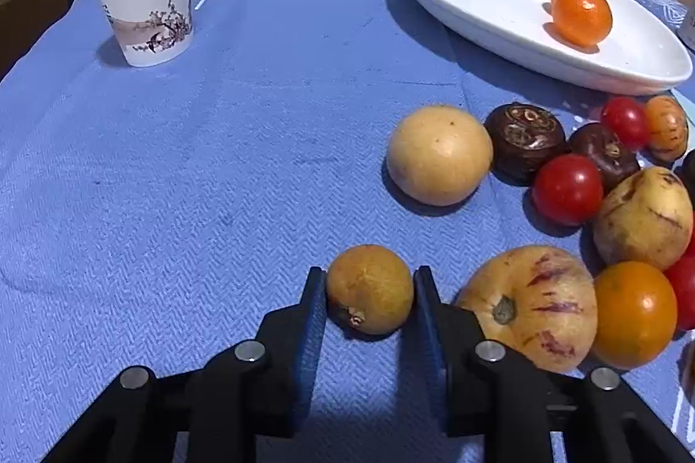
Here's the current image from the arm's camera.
How much jaw opening does the small yellow-brown fruit @ column 368, row 285 require? I need it in centimeters.
Around 2.6 cm
